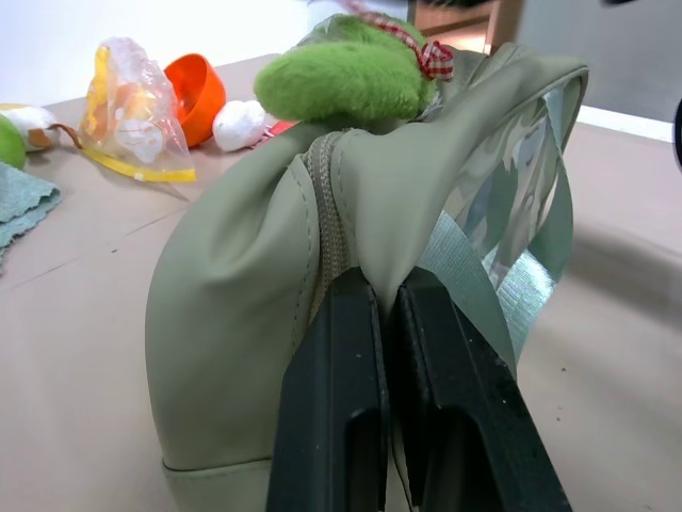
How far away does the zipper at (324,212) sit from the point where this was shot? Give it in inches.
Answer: Estimated at 4.0 inches.
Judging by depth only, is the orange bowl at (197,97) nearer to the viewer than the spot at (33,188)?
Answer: nope
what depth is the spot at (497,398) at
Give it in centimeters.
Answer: Depth: 6.1 centimeters.
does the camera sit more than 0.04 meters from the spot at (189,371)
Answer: yep
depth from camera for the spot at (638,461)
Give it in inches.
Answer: 7.5 inches or so.
